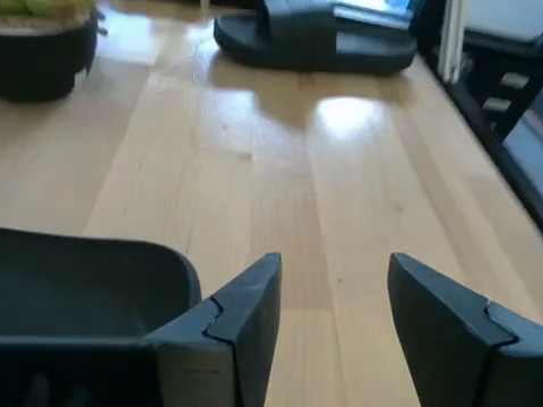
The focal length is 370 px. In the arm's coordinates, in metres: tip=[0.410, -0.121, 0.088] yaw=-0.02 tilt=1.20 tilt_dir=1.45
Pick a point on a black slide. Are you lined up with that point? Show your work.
Black slide: pixel (307, 35)
Where the gripper would land if lowered vertically: (273, 383)
Offset right in the image ≈ 0.009 m
Offset up in the image ≈ 0.317 m
Image right, in the arm's axes = (cos(yaw), sin(yaw)) = (cos(-0.02), sin(-0.02)) = (1.000, -0.020)
Image up, in the arm's axes = (-sin(yaw), cos(yaw)) = (0.020, 1.000)
Move = offset right × image right + offset up × image up = 0.009 × (1.000, -0.020) + 0.317 × (0.020, 1.000) = (0.015, 0.317) m
New position = tip + move = (0.410, -0.121) + (0.015, 0.317) = (0.425, 0.196) m
Distance to move = √(0.015² + 0.317²) = 0.317 m
Lined up (within 0.02 m)? 0.317 ≥ 0.02, so no
